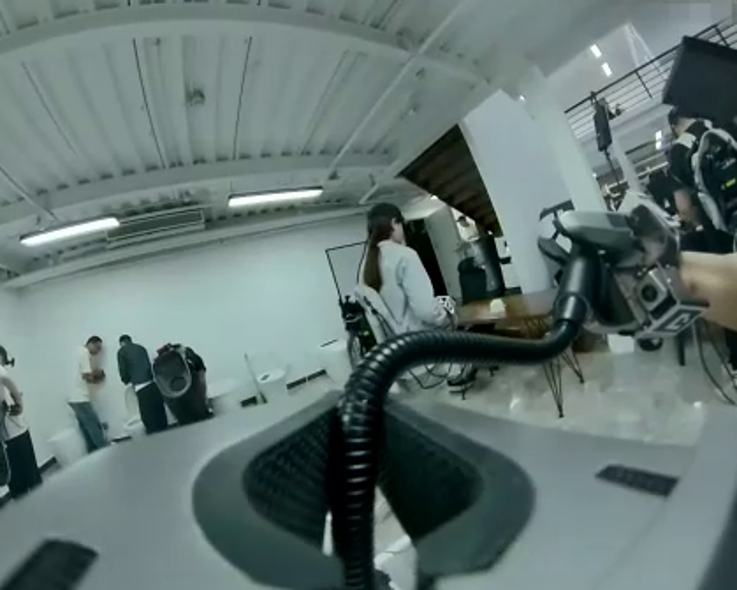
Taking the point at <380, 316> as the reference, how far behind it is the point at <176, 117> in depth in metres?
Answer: Approx. 0.26 meters
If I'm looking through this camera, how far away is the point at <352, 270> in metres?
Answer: Approx. 2.89 meters
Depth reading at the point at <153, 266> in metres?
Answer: Approx. 2.99 meters
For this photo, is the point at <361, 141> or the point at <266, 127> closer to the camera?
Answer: The point at <266, 127>
